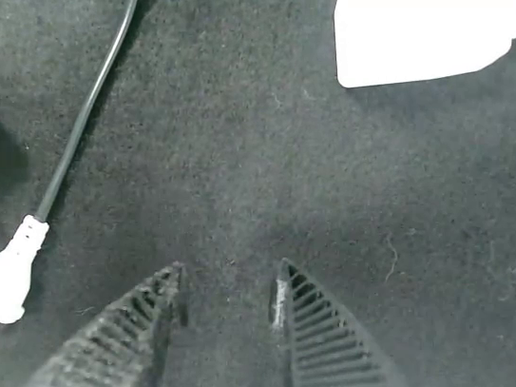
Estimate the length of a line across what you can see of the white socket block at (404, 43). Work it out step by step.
True size ≈ 5.7 cm
Endpoints: (335, 43), (510, 43)
Apparent size = 510 − 335 = 175 px
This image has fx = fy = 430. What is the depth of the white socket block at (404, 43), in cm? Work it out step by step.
Depth = focal length × true size ÷ apparent size = 430 × 5.7 ÷ 175 = 14.0 cm
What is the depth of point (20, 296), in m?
0.161
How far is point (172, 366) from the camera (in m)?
0.163
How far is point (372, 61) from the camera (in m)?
0.145
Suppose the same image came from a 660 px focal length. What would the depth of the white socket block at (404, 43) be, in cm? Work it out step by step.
Depth = focal length × true size ÷ apparent size = 660 × 5.7 ÷ 175 = 21.5 cm
